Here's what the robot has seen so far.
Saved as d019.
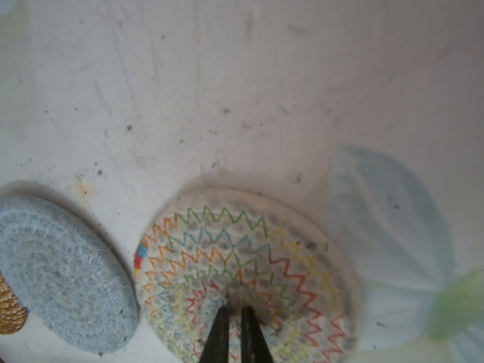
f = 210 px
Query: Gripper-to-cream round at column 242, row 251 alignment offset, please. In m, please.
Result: Right 0.004 m, up 0.030 m.
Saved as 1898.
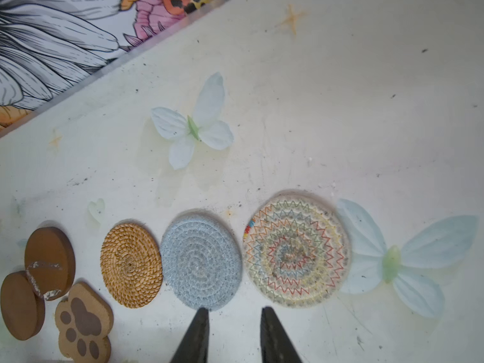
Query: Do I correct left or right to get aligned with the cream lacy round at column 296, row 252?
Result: Right.
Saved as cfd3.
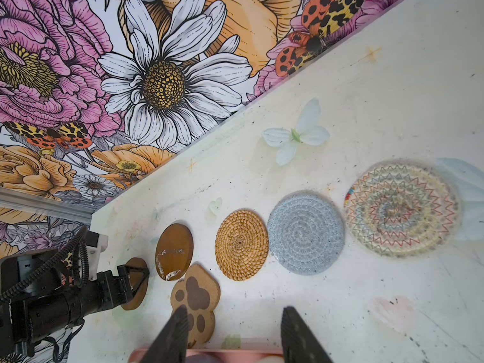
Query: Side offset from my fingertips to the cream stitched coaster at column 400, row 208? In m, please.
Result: Right 0.189 m.
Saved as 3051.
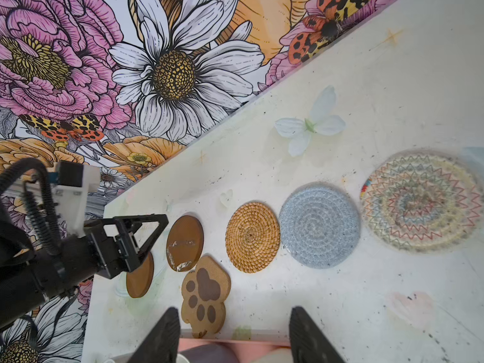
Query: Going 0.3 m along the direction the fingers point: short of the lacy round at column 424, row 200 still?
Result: No.
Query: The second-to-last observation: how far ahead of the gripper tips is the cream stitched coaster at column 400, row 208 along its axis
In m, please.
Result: About 0.144 m.
